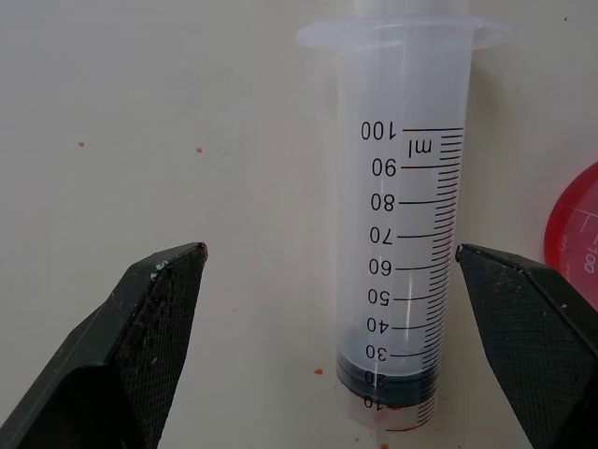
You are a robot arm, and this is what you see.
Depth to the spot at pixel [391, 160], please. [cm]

around 10.7 centimeters

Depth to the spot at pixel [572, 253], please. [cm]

around 12.8 centimeters

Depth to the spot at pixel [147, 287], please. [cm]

around 6.8 centimeters

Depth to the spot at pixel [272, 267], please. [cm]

around 14.5 centimeters

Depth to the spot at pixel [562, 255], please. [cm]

around 13.1 centimeters

